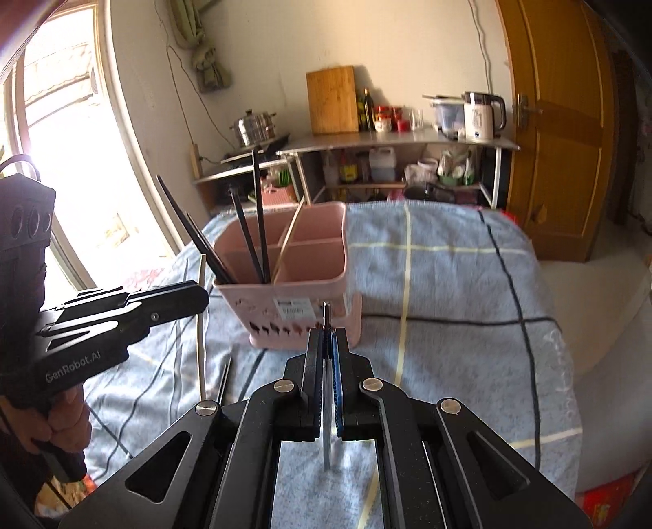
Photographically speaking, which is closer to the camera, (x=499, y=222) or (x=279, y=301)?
(x=279, y=301)

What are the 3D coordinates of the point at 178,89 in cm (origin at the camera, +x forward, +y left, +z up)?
(106.7, 93.1, 117.1)

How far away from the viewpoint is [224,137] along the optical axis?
154.7 cm

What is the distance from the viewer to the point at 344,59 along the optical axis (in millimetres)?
1099

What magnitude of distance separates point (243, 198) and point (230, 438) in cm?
162.2

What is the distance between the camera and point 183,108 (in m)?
1.16

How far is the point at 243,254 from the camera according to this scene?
0.906 feet

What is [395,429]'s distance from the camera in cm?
5.8

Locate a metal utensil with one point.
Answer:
(327,427)

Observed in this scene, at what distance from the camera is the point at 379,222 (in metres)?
0.48

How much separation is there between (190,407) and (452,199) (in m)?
1.36

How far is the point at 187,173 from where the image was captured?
4.382 ft

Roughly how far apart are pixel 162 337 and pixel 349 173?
1.40 meters

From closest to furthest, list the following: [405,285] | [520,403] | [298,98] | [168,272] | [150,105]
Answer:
[520,403] → [405,285] → [168,272] → [150,105] → [298,98]

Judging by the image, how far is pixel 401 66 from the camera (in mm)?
1038

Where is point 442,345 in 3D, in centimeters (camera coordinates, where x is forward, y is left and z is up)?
(25.8, -13.6, -8.4)

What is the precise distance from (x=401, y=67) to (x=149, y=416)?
175.4 cm

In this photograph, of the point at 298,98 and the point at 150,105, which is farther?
the point at 298,98
